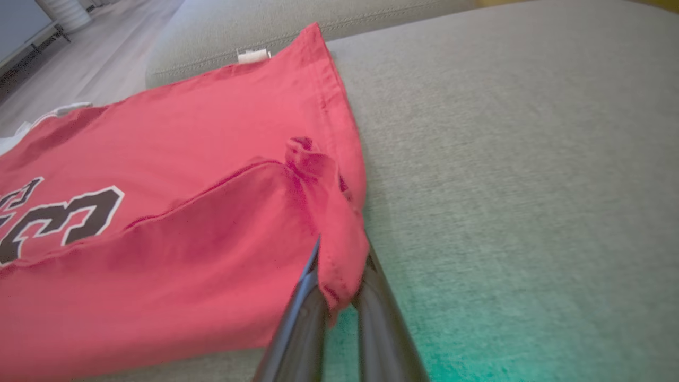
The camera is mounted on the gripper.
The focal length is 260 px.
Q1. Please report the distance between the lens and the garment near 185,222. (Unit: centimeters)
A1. 11.1

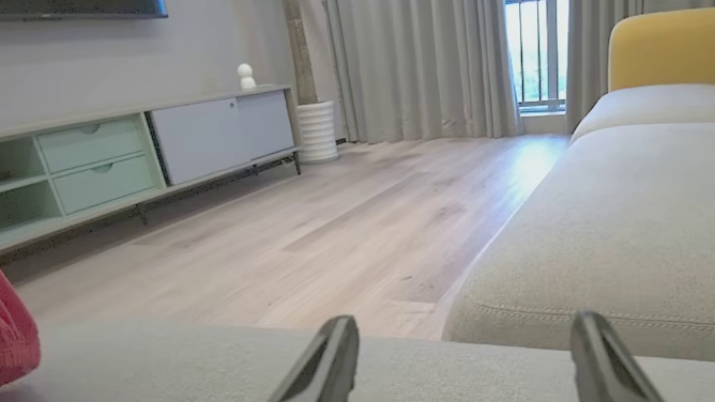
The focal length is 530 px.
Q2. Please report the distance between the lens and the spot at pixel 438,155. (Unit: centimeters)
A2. 323.5

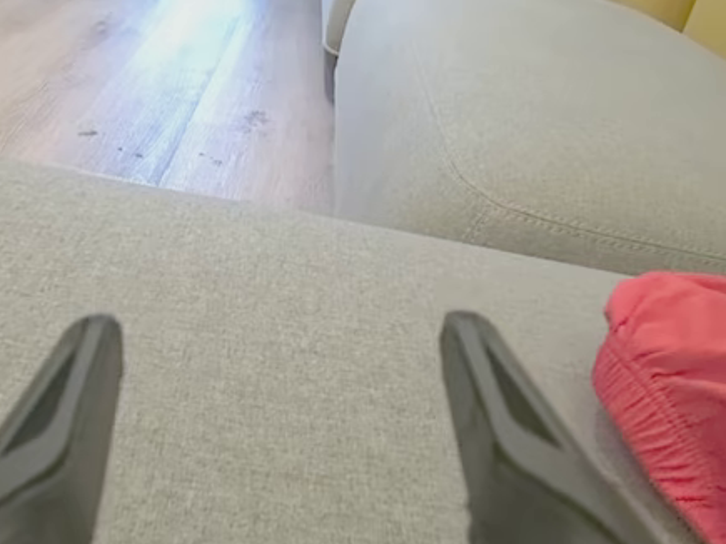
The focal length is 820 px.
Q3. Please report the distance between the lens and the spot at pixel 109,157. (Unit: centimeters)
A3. 126.9

